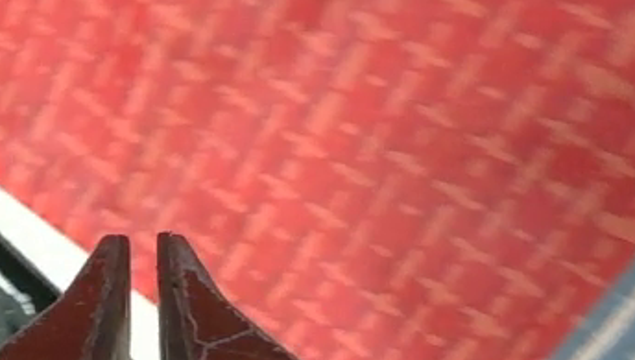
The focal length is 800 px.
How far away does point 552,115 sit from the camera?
0.197 meters

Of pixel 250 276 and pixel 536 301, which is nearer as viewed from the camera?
pixel 536 301

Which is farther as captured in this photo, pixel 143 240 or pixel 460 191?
pixel 143 240

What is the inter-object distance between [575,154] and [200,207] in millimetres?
99

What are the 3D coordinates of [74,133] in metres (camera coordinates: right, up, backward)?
(-0.074, 0.014, -0.234)

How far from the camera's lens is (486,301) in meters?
0.218

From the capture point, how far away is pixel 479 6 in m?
0.192

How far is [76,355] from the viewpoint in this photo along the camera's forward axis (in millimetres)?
85

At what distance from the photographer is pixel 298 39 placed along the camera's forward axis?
207 mm

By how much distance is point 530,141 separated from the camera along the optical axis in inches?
7.88

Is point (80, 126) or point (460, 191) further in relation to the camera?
point (80, 126)

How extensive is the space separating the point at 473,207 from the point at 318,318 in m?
0.055

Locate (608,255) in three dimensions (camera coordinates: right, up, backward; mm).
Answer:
(66, -18, -205)

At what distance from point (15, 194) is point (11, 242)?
0.027m

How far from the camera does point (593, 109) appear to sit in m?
0.194

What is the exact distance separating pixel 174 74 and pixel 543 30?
0.093 m

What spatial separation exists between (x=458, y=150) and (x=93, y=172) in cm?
10.7

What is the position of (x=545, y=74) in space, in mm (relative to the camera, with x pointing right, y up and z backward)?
(50, 24, -194)

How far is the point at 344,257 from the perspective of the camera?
0.225 metres

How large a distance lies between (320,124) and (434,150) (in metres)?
0.029

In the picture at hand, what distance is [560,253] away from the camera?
0.682 ft
